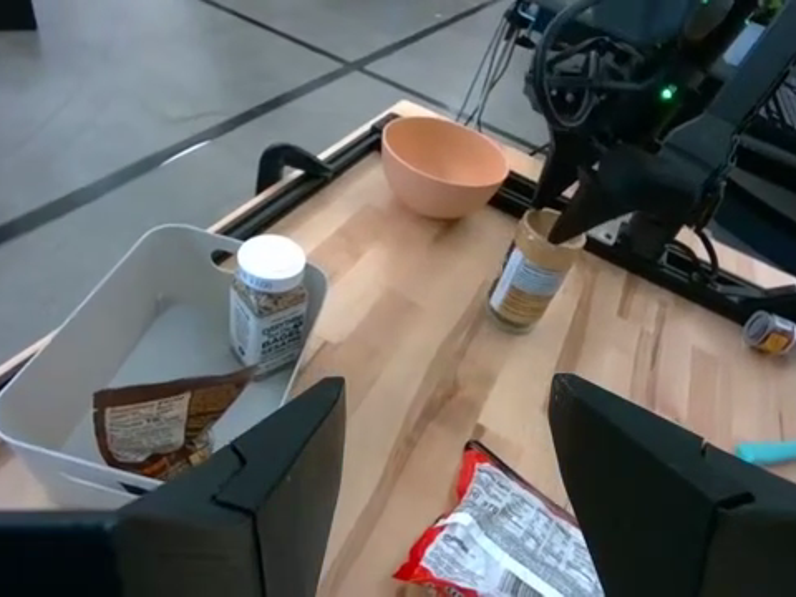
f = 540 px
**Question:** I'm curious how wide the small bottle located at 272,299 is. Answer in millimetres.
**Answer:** 54 millimetres

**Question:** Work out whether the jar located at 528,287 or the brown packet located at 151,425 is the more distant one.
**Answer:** The jar

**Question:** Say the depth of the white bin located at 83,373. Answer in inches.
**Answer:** 13.7 inches

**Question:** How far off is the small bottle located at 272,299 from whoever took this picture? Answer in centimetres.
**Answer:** 36.0 centimetres

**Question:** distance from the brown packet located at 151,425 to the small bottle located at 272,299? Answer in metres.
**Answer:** 0.114 metres

